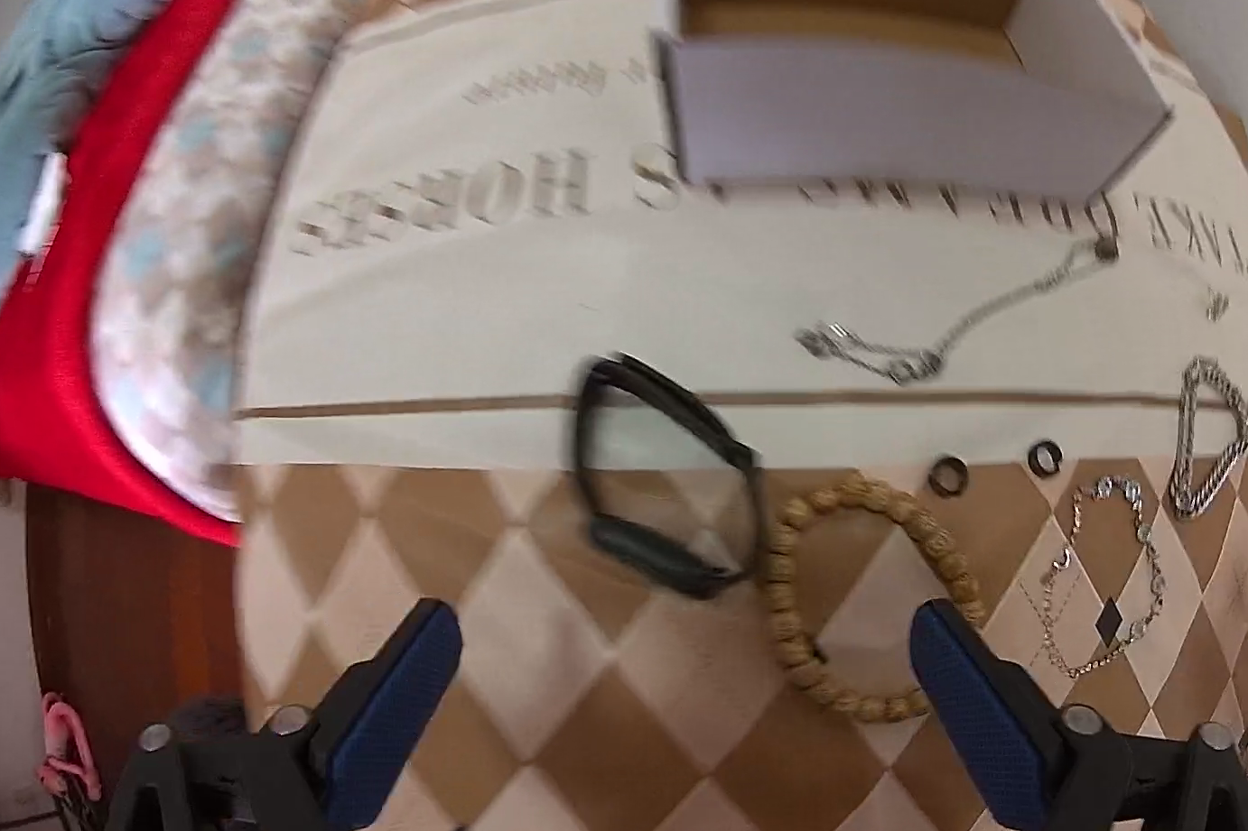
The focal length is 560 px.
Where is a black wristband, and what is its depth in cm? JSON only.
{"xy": [630, 543], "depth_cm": 15.2}
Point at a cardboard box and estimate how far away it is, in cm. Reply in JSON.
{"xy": [770, 70], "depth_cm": 13.0}
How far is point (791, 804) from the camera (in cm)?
15.1
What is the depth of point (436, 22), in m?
0.222
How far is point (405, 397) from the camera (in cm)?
18.4
